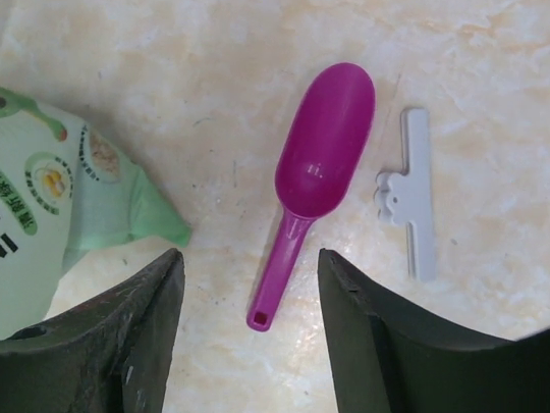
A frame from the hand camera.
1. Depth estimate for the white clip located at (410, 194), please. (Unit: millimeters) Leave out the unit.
341
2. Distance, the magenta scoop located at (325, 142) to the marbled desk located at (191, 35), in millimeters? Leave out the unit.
156
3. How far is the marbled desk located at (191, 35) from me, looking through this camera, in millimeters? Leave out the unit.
350
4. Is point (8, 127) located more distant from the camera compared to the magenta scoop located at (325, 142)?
No
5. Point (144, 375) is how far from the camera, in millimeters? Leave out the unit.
97
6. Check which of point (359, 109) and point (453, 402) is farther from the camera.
point (359, 109)
